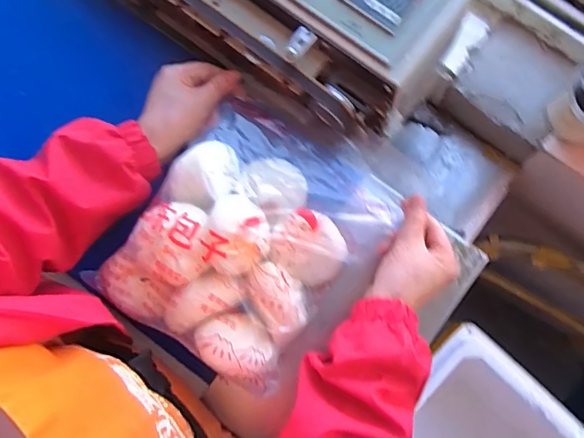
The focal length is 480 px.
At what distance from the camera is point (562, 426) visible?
2.184ft

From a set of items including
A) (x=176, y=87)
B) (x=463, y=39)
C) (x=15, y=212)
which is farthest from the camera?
(x=463, y=39)

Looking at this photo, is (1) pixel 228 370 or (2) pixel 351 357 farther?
(1) pixel 228 370

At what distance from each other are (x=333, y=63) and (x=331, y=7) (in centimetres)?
5.1

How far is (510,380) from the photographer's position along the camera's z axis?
675 millimetres

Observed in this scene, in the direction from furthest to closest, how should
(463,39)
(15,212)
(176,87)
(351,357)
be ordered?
1. (463,39)
2. (176,87)
3. (15,212)
4. (351,357)

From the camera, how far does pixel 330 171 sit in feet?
1.63

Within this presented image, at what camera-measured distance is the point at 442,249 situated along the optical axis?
0.46m

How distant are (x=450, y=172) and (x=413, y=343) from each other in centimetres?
33.8

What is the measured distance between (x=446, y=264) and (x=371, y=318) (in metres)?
0.10

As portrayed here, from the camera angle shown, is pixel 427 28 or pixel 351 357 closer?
pixel 351 357

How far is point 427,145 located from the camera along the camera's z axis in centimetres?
69.4

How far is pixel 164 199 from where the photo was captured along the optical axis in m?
0.47

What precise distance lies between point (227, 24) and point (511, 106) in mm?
387

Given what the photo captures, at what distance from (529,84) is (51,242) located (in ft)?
1.96

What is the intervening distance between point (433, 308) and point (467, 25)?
38.4 centimetres

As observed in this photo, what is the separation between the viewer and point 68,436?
26.1 cm

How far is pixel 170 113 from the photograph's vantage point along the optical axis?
0.50 metres

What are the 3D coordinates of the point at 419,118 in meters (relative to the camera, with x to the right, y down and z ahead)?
(0.164, -0.129, 0.610)

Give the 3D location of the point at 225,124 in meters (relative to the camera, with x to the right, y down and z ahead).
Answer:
(-0.068, -0.097, 0.506)

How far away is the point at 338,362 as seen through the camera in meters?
0.38

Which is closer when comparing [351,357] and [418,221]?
[351,357]

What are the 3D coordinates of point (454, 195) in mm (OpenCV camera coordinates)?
(233, -33, 676)
